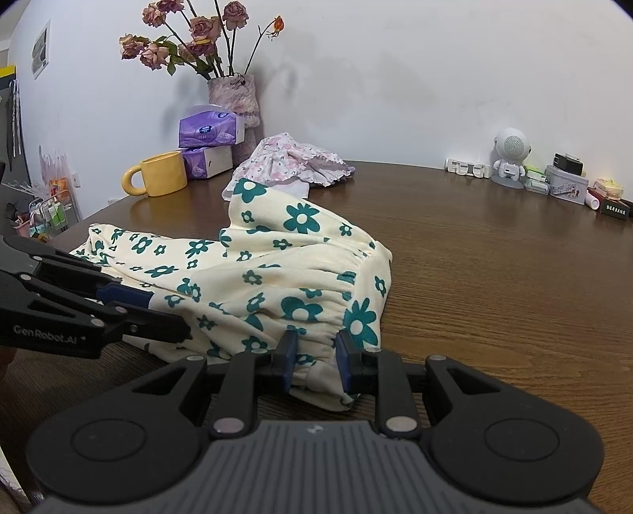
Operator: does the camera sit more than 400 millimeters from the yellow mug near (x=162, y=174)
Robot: yep
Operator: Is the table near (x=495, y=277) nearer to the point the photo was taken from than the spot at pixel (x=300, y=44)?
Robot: yep
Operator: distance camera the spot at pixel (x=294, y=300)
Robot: 170 millimeters from the camera.
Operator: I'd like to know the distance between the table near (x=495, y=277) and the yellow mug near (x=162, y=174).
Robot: My estimate is 593 millimeters.
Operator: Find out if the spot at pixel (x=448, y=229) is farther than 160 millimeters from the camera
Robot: yep
